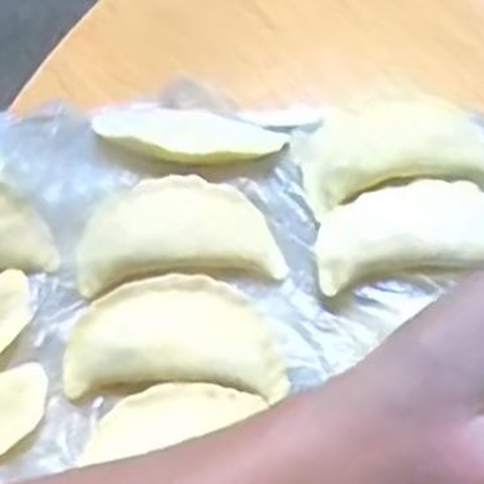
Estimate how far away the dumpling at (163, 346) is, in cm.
43.2
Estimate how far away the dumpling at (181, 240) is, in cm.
45.9
